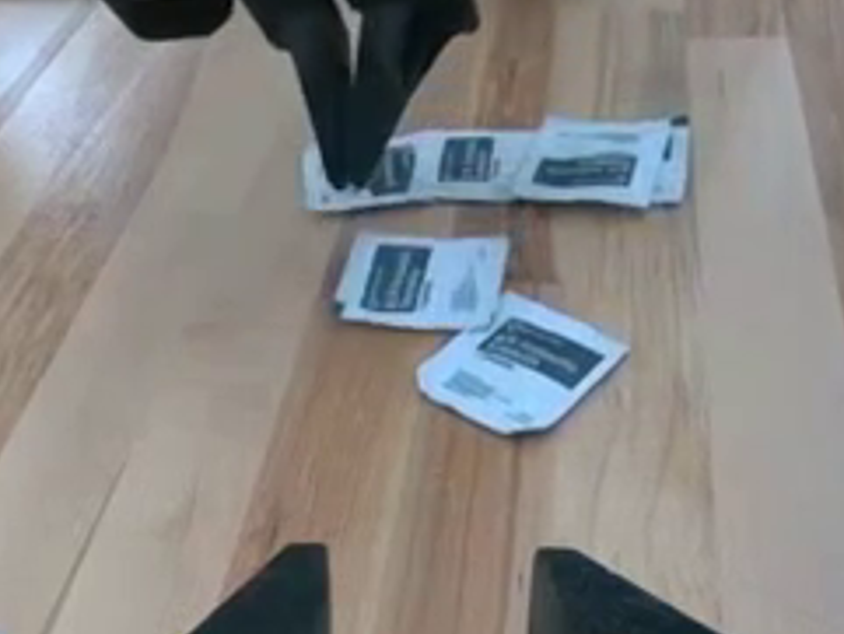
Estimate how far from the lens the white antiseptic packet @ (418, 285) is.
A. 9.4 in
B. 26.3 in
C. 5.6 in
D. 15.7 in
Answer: D
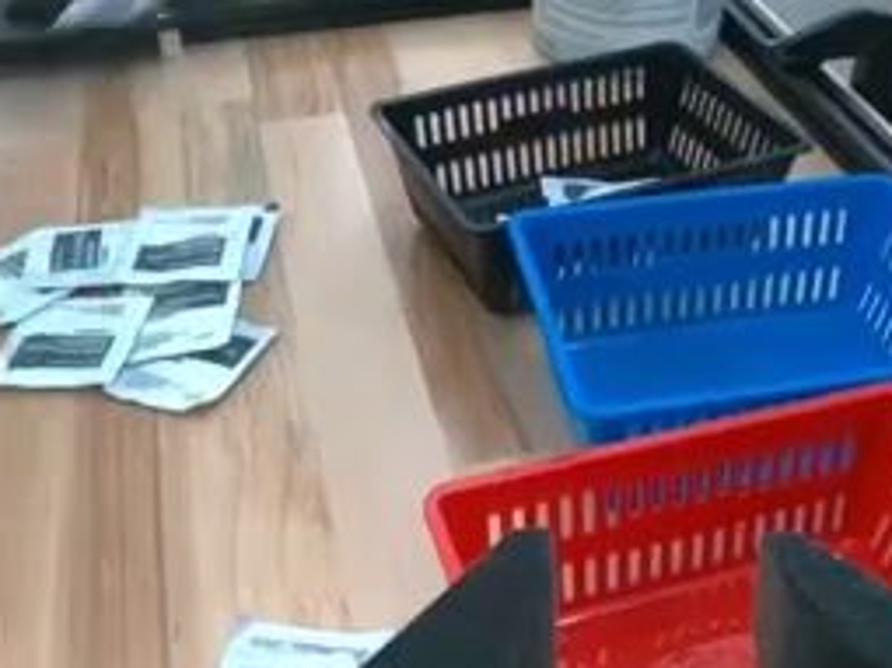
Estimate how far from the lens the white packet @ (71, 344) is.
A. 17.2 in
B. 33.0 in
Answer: A
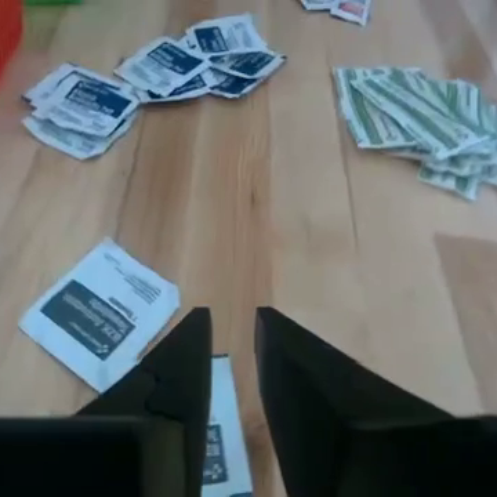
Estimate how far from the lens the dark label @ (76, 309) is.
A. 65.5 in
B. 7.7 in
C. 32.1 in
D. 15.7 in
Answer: B
